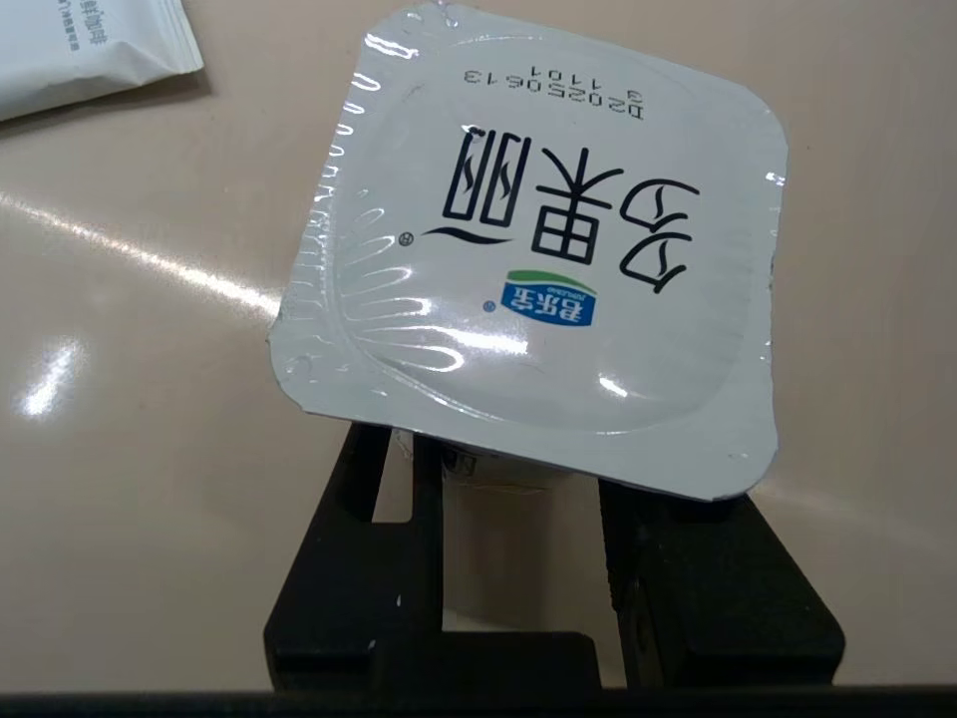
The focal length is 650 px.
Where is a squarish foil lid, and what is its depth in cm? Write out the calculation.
Location: (556, 258)
Edge pixels: (316, 194), (770, 298)
Apparent size = sqrt((770 - 316)**2 + (298 - 194)**2) = 466 px
True size ~ 6.2 cm
Distance from the camera = focal length * true size / apparent size = 650 * 6.2 / 466 = 8.6 cm
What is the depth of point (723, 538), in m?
0.082
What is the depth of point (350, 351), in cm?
8.0
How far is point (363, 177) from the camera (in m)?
0.087
